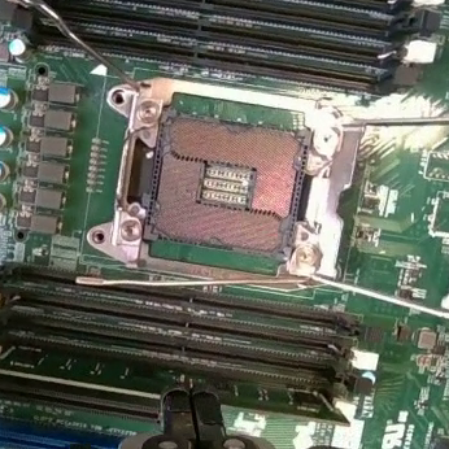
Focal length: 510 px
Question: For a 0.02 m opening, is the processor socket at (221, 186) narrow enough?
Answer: Nope.

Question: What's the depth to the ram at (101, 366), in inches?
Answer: Approximately 7.8 in.

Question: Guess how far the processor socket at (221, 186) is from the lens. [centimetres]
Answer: Approximately 20.4 cm.

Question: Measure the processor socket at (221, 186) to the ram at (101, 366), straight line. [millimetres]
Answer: Approximately 85 mm.

